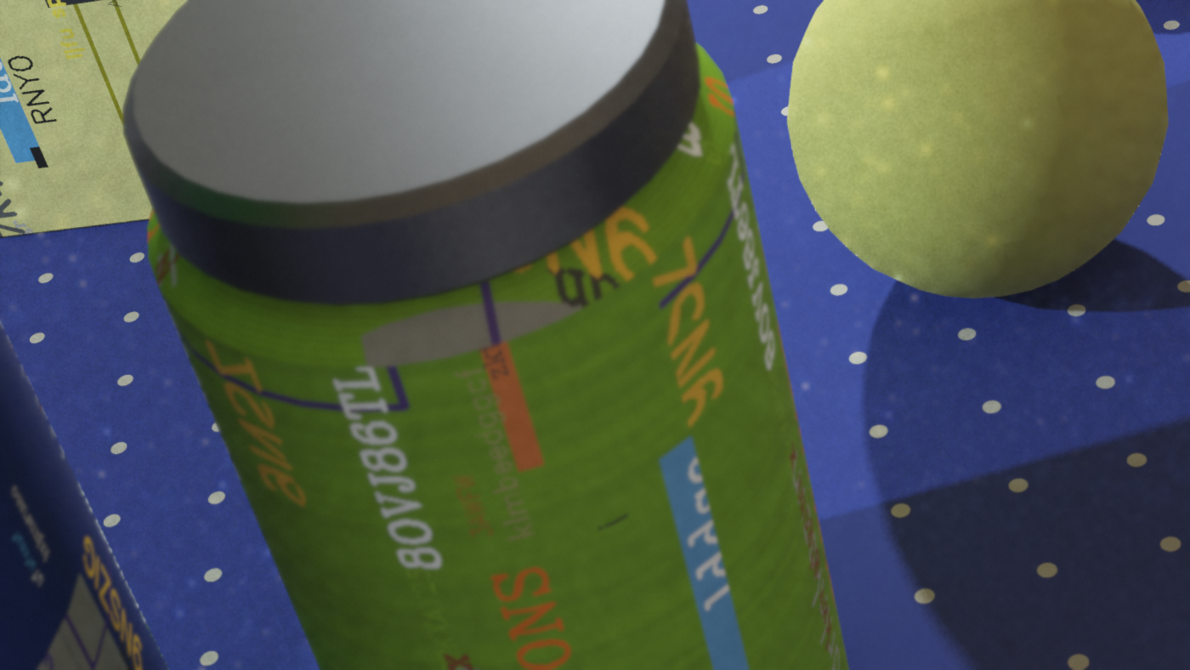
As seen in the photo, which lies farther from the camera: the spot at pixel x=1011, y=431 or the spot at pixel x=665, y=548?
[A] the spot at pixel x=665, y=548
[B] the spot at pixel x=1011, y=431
B
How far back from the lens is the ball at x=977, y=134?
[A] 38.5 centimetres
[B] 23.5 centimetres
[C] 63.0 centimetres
A
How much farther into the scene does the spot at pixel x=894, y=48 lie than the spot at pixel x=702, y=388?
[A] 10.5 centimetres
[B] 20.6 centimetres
A
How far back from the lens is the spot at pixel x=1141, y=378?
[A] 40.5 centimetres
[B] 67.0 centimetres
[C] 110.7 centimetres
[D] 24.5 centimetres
A
